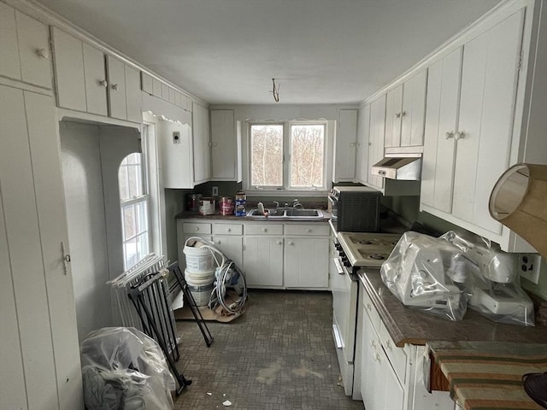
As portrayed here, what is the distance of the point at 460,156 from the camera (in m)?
1.52

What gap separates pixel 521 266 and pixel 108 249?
2.57 m

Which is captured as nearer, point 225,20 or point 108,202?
point 225,20

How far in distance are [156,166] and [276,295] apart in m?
1.95

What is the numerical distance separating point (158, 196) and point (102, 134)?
0.97m

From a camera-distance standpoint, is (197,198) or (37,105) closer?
(37,105)

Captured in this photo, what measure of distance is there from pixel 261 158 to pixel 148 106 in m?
2.02

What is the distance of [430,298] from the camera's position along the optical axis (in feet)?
4.61

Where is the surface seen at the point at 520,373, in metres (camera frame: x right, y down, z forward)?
(0.80, 0.55, 1.03)

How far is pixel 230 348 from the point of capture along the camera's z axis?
2.71 m

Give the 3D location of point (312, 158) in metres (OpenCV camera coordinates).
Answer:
(0.51, -0.61, 4.14)

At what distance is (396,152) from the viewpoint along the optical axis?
2387mm

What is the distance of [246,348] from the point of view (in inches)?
106

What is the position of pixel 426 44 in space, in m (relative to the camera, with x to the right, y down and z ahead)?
(0.82, -0.86, 1.70)

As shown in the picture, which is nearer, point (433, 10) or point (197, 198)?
point (433, 10)

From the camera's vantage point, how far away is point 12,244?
120 centimetres

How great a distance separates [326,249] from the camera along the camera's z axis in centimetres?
361

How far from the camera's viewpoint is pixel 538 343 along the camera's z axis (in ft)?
3.90

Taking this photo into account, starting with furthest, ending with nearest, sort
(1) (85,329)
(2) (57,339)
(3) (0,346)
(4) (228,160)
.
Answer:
(4) (228,160)
(1) (85,329)
(2) (57,339)
(3) (0,346)

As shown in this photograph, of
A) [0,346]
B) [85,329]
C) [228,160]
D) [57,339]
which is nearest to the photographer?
[0,346]

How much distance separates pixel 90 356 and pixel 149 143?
6.18 ft

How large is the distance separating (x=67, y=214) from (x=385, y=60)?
86.2 inches

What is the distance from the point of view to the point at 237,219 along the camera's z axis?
141 inches
